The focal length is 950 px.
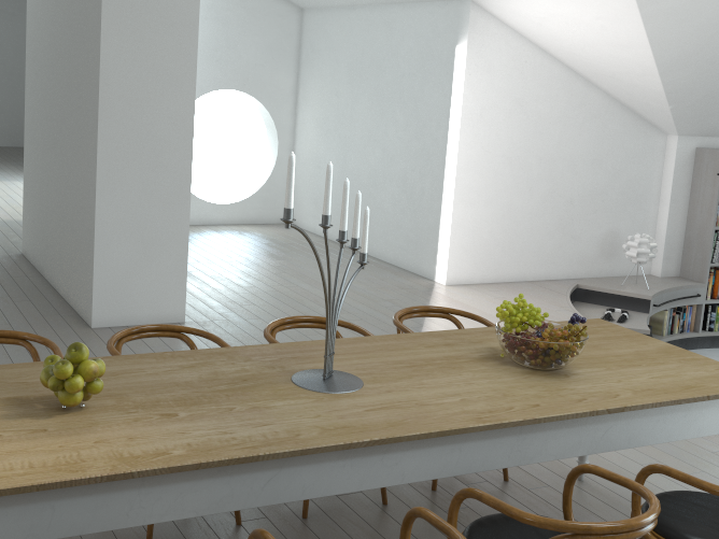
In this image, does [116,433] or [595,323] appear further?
[595,323]

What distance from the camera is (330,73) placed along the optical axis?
10.8 m

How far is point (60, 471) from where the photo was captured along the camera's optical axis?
2.57 m

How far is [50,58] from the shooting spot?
25.1 ft

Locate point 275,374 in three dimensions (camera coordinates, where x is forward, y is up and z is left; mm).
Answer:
(3533, -388, 313)

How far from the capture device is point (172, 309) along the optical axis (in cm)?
698

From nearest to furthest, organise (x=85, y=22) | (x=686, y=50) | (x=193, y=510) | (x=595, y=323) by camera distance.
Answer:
1. (x=193, y=510)
2. (x=595, y=323)
3. (x=85, y=22)
4. (x=686, y=50)

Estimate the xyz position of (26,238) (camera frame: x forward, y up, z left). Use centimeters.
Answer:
(872, 29, 312)

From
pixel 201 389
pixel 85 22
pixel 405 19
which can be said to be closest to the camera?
pixel 201 389

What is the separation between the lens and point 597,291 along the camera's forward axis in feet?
31.1

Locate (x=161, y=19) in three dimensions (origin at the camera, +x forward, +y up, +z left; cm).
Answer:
(647, 173, 137)

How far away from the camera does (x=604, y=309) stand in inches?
368

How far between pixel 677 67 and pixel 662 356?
4.82 metres

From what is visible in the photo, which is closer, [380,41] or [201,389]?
[201,389]

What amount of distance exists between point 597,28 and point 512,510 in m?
5.94

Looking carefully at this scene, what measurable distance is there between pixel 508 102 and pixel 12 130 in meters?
12.7

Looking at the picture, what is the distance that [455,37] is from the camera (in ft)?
28.6

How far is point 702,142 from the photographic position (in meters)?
10.1

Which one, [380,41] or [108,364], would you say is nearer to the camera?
[108,364]

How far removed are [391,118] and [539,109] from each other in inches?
58.8

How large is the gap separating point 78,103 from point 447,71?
3551mm

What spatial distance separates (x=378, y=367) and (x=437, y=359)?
293 mm

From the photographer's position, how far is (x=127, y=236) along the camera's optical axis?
6686 mm
